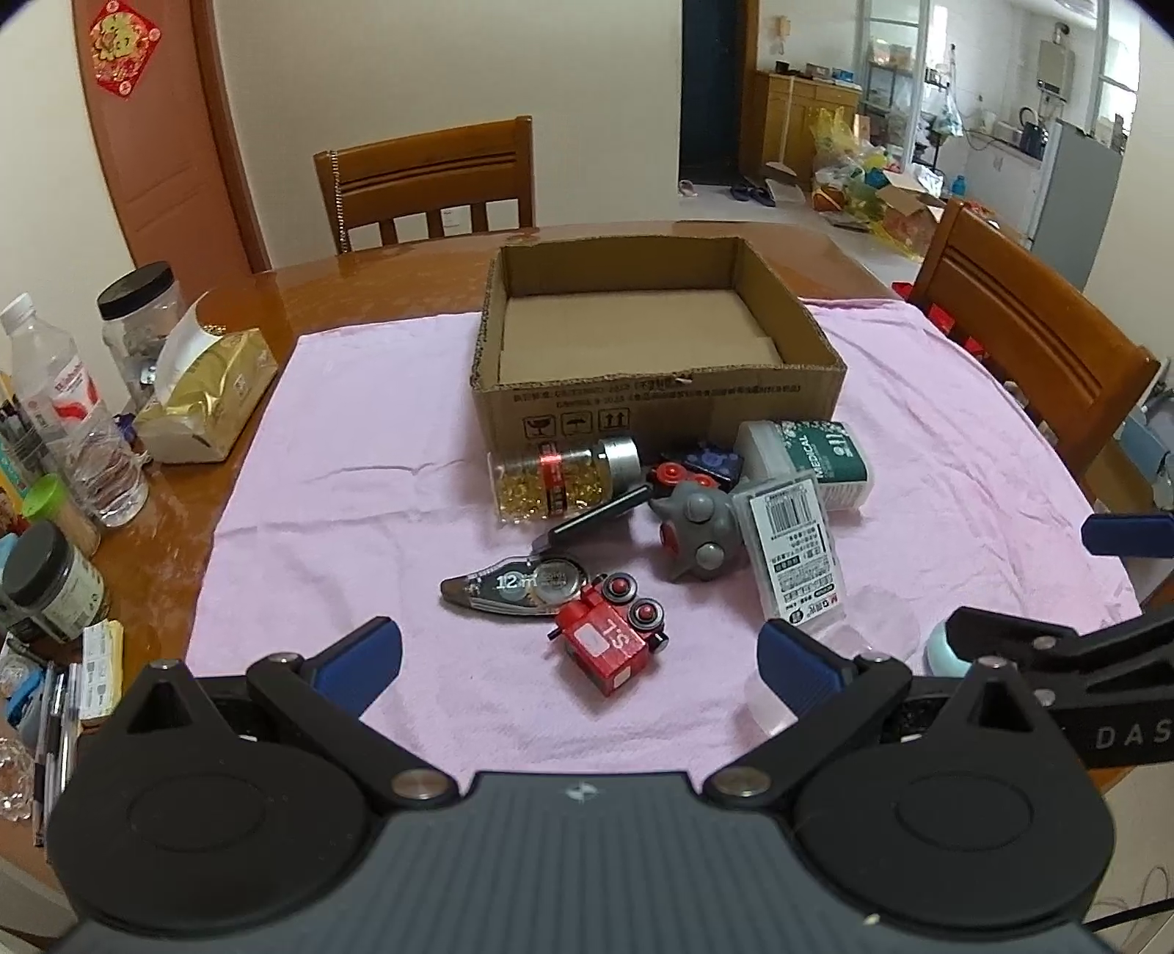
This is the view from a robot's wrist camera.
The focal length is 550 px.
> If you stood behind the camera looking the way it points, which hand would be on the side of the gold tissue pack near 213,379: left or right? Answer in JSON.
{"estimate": "left"}
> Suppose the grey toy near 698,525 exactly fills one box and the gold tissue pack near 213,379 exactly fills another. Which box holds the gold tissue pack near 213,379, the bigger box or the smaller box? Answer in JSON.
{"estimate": "the bigger box"}
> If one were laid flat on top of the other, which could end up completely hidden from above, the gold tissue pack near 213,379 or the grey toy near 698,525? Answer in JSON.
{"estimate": "the grey toy"}
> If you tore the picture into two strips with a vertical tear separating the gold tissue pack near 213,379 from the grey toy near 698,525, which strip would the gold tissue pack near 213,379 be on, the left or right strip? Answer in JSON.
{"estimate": "left"}
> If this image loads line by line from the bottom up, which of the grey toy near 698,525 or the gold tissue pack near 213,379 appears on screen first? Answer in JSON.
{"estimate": "the grey toy"}
